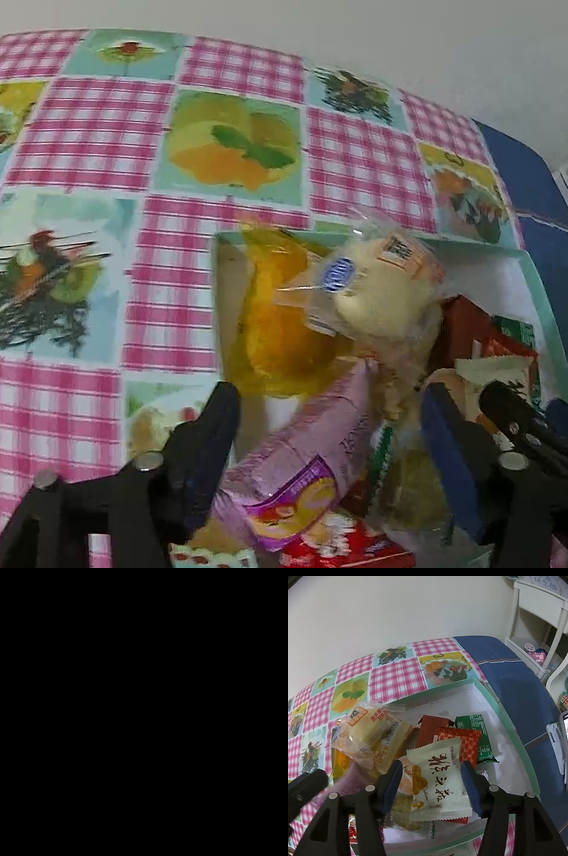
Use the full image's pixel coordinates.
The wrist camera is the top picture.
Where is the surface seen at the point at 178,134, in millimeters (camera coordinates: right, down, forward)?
(-87, -120, 274)

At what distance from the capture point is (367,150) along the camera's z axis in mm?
326

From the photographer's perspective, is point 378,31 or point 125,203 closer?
point 125,203

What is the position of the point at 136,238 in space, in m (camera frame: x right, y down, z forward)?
(-0.100, -0.031, 0.235)

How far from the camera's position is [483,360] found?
21.0 cm

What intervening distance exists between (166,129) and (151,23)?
0.167 meters

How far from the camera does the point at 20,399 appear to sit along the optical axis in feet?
0.562

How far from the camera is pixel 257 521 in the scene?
13.9cm

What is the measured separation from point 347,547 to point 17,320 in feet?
0.763

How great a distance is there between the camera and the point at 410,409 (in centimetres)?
20.2

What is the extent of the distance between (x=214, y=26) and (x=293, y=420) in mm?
387

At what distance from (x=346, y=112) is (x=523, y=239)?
247 millimetres

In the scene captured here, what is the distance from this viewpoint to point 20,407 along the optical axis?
170 mm

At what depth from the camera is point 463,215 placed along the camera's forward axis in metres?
0.335

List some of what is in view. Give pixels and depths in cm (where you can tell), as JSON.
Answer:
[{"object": "clear-wrapped pale bun", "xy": [378, 291]}, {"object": "purple snack pack", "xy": [306, 459], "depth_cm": 15.0}, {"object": "red wrapper", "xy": [348, 562], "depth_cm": 14.7}, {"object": "orange bag", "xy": [276, 328], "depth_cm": 18.9}]

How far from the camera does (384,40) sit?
0.346m

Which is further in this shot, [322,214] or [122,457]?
[322,214]

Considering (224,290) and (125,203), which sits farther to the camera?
(125,203)
